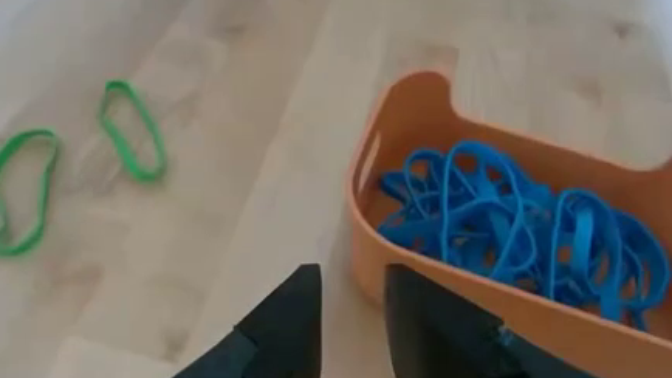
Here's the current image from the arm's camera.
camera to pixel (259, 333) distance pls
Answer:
7.0 centimetres.
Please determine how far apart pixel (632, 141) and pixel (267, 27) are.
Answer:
23.8 centimetres.
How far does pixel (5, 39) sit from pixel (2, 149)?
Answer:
9.7 centimetres.
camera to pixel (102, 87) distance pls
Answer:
28.6 centimetres.
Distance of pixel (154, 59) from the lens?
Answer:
30.6 centimetres.
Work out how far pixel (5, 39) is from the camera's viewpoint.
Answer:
30.4 centimetres.
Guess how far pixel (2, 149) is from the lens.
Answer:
25.0 centimetres.
